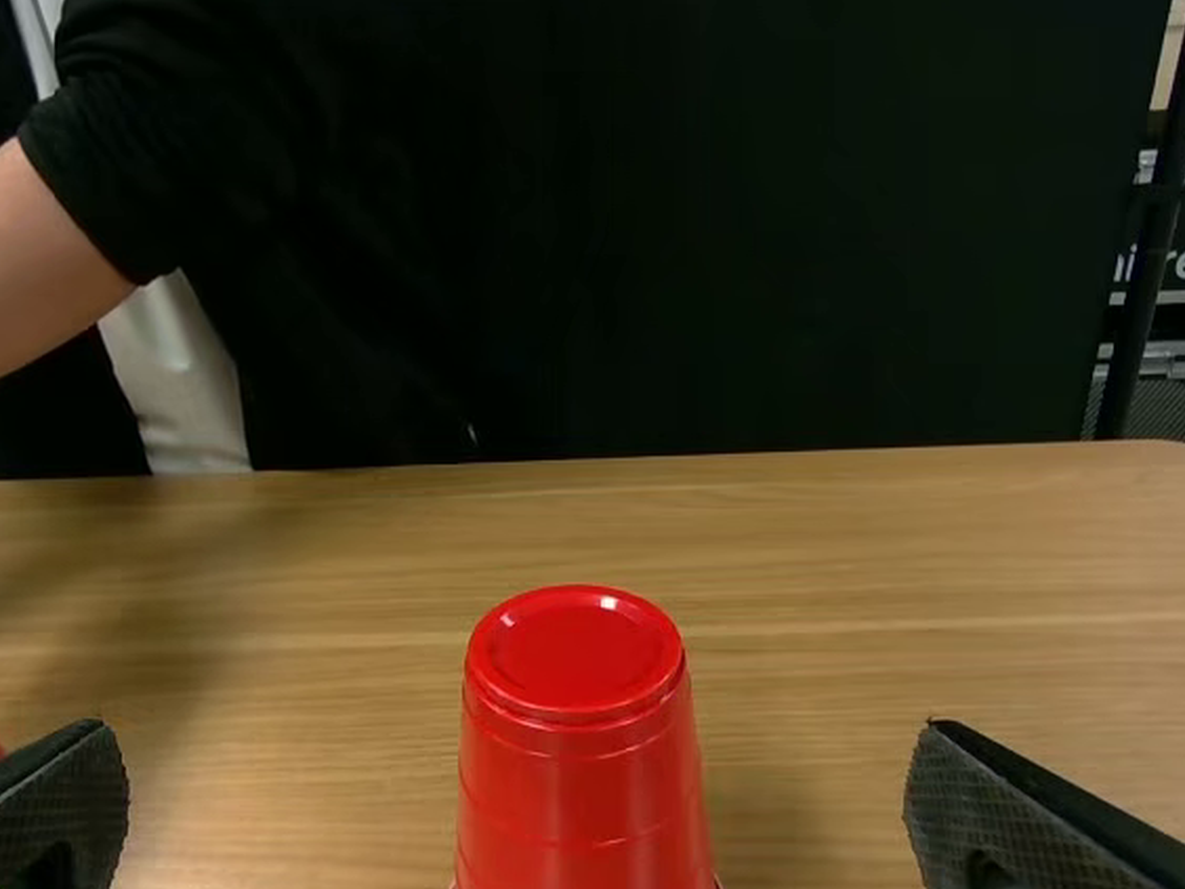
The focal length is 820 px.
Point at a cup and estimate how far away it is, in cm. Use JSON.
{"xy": [583, 854], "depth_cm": 22.0}
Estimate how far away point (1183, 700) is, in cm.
35.6
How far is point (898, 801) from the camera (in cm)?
31.6
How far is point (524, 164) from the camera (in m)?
0.59
